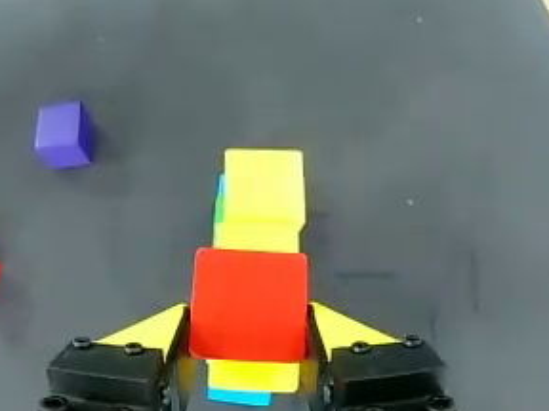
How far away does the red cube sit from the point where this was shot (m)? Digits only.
0.102
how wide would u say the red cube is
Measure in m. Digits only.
0.031
